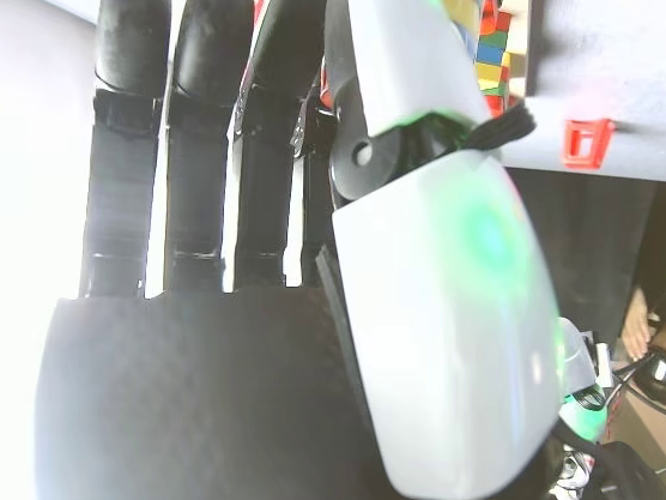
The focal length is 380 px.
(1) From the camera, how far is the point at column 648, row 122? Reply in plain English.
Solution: I'd estimate 334 mm.
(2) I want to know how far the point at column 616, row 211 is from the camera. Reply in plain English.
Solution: I'd say 781 mm.
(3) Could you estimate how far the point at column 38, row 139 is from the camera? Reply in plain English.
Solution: I'd say 271 mm.
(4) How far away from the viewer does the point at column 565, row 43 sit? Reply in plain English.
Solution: The depth is 220 mm.
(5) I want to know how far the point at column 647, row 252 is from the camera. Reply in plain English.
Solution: The point at column 647, row 252 sits about 873 mm away.
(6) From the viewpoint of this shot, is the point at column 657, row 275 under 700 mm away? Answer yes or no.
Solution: no
